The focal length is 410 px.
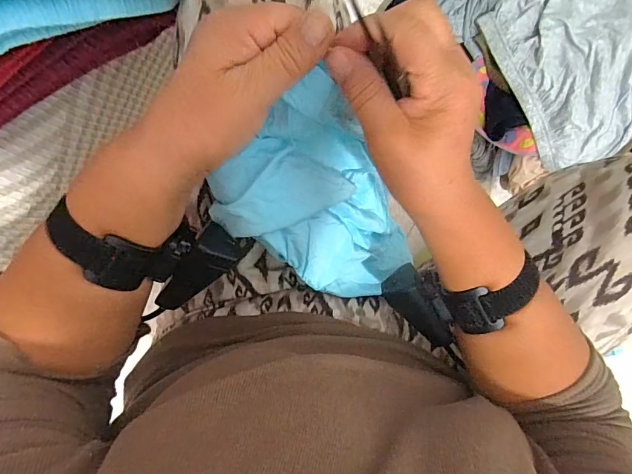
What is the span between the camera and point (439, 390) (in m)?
0.277

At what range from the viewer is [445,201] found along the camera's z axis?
23.4 cm

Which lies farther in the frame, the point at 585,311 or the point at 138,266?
the point at 585,311

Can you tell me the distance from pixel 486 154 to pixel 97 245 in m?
0.637

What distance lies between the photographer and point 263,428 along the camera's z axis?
21.6cm

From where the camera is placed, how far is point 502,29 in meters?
0.594

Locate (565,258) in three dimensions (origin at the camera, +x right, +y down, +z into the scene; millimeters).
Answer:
(218, 19, 342)

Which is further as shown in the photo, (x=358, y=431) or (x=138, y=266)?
(x=138, y=266)

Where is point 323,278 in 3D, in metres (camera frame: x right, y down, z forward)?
(0.008, 0.035, 0.342)

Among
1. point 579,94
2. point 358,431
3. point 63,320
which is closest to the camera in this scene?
point 358,431

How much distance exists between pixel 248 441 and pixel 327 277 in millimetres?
157

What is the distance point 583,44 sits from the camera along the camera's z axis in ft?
1.904

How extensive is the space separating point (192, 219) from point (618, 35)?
642 millimetres

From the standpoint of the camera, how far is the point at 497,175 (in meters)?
0.710

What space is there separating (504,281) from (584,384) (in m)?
0.095

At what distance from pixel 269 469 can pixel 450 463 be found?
0.096 m

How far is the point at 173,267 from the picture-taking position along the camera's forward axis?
292 millimetres

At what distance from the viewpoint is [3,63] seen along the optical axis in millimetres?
304

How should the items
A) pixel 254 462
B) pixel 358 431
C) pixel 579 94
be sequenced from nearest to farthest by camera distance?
pixel 254 462
pixel 358 431
pixel 579 94

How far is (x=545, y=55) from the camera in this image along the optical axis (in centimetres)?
58.8

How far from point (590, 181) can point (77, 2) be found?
16.21 inches

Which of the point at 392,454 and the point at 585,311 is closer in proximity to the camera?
the point at 392,454

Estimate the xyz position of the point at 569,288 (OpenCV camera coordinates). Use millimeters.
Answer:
(220, 45, 338)
